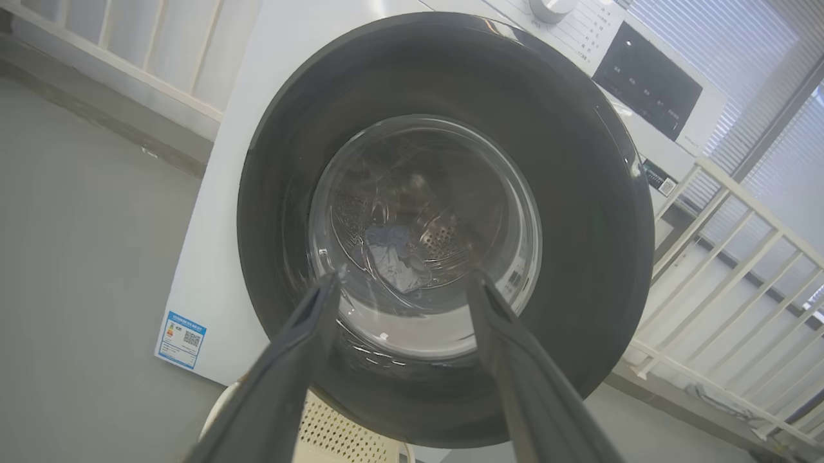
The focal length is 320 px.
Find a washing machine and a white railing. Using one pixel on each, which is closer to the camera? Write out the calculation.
Washing machine: at (347, 163), depth ≈ 42.3 cm
White railing: at (756, 397), depth ≈ 135.0 cm
Compare the depths: 42.3 < 135.0
Closer to the camera: washing machine
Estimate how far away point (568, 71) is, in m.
0.263
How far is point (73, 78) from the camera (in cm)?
107.2
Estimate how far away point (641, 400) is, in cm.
134.5
